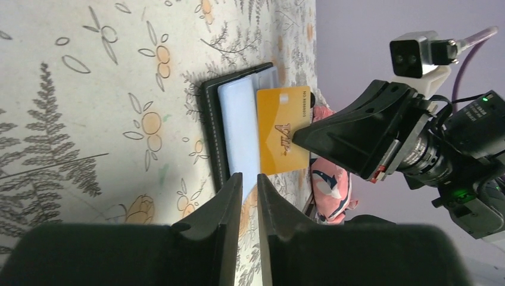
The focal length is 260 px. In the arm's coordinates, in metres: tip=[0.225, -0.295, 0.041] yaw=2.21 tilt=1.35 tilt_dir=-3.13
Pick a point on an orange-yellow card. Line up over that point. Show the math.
Orange-yellow card: at (283, 103)
Going straight down, the gripper lands at: (197, 175)
Gap right in the picture: about 0.095 m
Gap up in the picture: about 0.060 m
Picture right, in the arm's axes = (cos(yaw), sin(yaw)) = (cos(2.21), sin(2.21)) = (-0.597, 0.803)
Picture up, in the arm's axes = (-sin(yaw), cos(yaw)) = (-0.803, -0.597)
Move = gap right * picture right + gap up * picture up = 0.095 * (-0.597, 0.803) + 0.060 * (-0.803, -0.597) = (-0.105, 0.040) m
Target = tip + move = (0.225, -0.295) + (-0.105, 0.040) = (0.120, -0.255) m
Length of the move = sqrt((-0.105)^2 + 0.040^2) = 0.112 m
Already lined up (within 0.02 m)? 0.112 >= 0.02, so no
